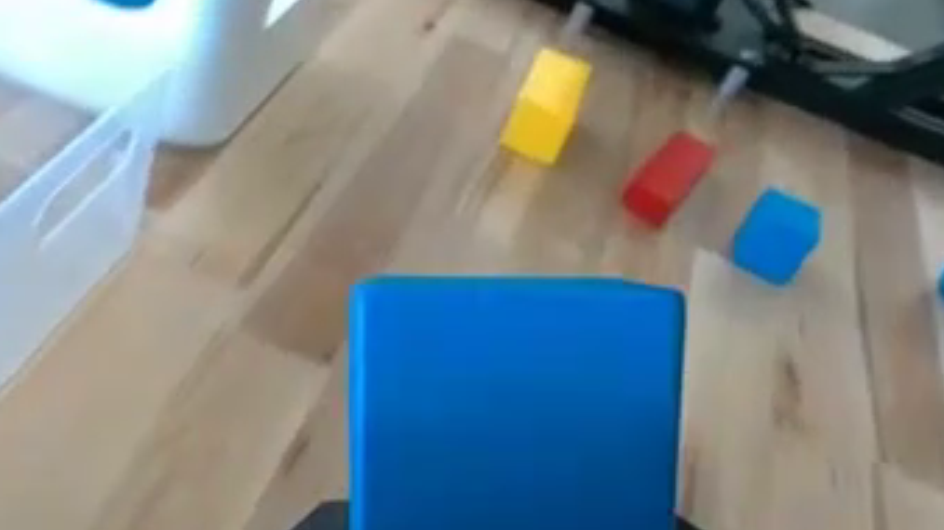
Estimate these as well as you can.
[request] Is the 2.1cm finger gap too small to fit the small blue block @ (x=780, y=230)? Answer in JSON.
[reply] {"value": true}
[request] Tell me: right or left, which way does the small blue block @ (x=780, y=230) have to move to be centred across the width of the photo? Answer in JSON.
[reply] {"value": "left"}
